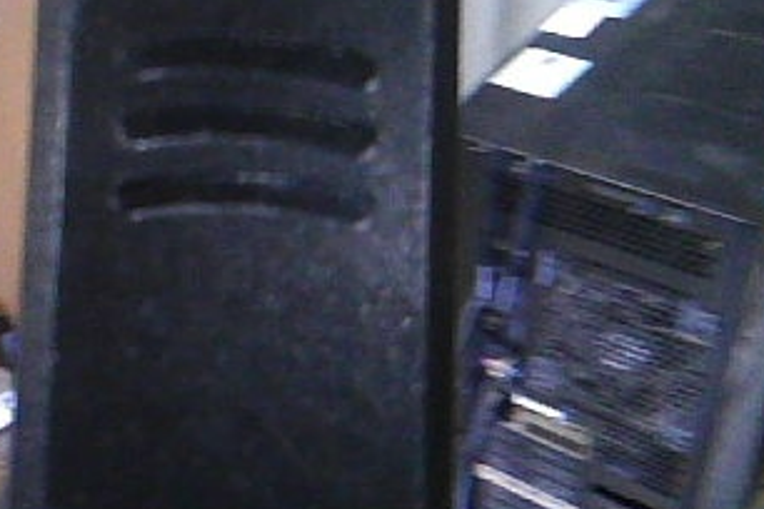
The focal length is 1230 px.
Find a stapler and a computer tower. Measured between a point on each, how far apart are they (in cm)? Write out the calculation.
Stapler: at (230, 382), depth ~ 9.3 cm
Computer tower: at (690, 280), depth ~ 89.7 cm
Offset across the image ~ 34.7 cm
Depth offset = 89.7 - 9.3 = 80.4 cm
Straight-line distance = sqrt(offset across the image**2 + depth offset**2) = sqrt(34.7**2 + 80.4**2) = 87.6 cm
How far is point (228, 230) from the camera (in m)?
0.096
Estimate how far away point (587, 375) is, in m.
1.008
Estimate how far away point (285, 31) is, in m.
0.100
